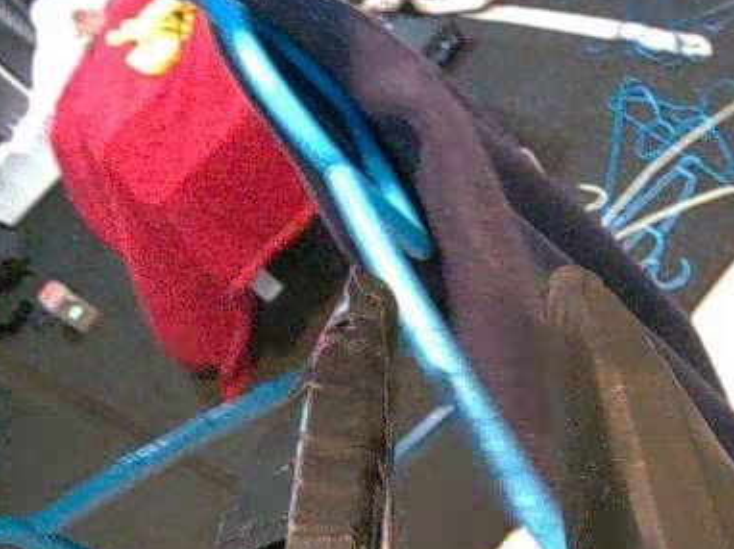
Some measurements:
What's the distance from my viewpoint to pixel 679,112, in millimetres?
1140 mm.
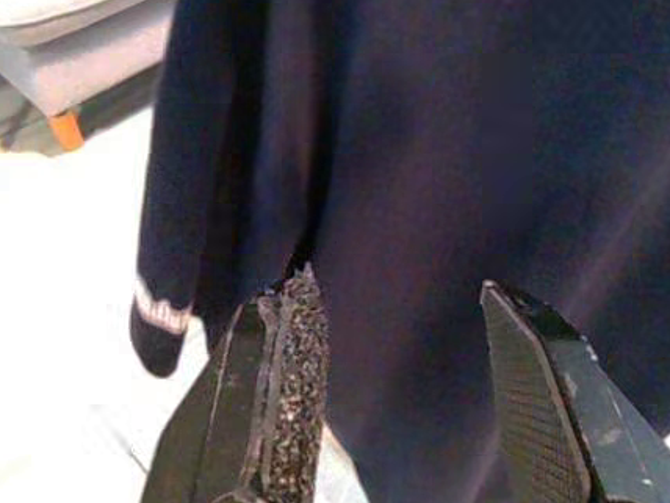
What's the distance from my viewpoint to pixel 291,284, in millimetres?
99 mm.
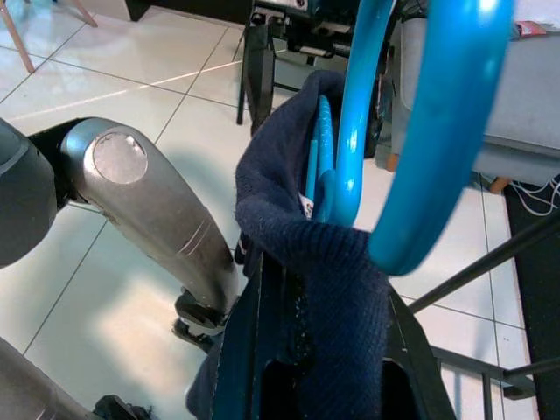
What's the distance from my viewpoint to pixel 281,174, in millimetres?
99 mm.
